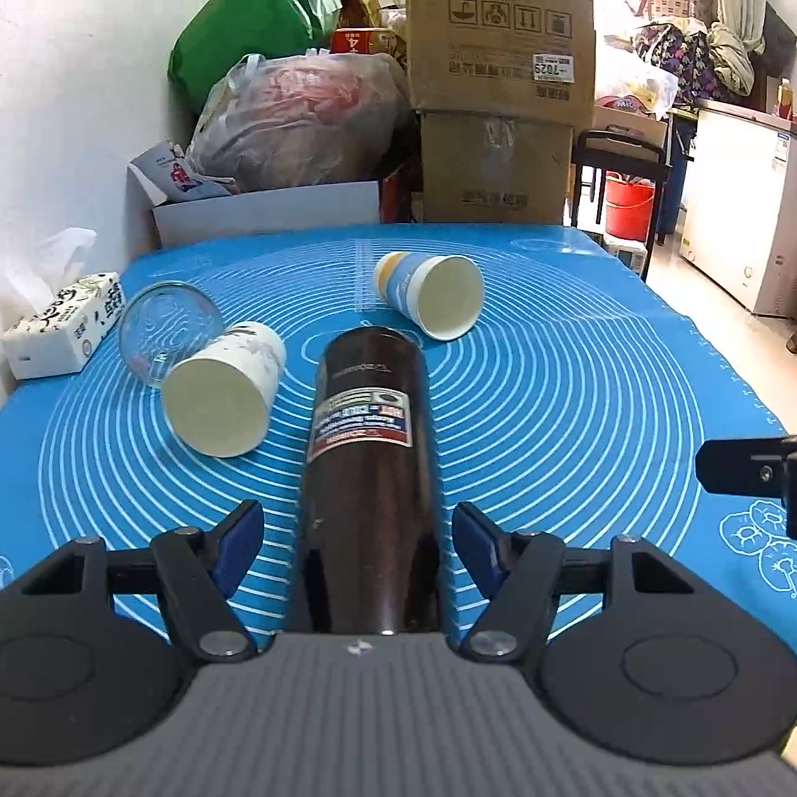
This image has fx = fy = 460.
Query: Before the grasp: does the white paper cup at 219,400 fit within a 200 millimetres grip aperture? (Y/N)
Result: Y
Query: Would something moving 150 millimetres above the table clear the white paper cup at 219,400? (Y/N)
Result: Y
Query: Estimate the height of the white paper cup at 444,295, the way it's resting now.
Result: 64 millimetres
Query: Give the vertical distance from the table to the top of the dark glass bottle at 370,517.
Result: 70 millimetres
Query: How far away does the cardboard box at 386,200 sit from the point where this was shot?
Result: 638 millimetres
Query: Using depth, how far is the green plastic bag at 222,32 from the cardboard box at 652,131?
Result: 775 millimetres
